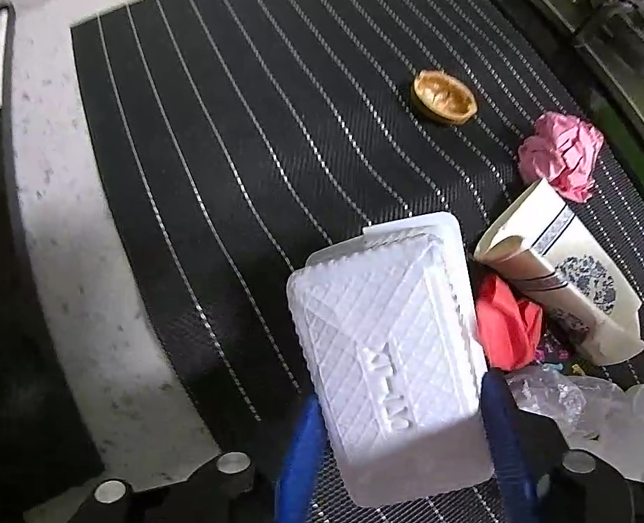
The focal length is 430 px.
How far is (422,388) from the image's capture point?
96 mm

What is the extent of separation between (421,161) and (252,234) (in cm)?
9.3

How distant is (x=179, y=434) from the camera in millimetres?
151

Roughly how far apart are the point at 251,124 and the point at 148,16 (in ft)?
0.376

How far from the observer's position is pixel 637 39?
0.826 feet

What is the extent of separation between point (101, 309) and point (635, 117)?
36.6 centimetres

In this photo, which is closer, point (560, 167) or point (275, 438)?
point (275, 438)

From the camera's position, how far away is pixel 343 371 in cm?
10.0

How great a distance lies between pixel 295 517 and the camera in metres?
0.075

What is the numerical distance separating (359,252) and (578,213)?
0.186m

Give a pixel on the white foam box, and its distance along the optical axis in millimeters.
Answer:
(384, 362), 98 millimeters

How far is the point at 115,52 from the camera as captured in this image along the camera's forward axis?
20.6cm

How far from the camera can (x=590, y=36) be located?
0.261 metres

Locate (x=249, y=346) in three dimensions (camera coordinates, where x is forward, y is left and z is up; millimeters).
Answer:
(167, 29, -33)

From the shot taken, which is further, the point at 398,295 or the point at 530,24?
the point at 530,24

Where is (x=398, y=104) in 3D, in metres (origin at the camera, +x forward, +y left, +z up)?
(0.221, -0.039, 0.086)

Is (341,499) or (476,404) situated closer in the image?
(476,404)

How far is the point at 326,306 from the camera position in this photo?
0.332 feet
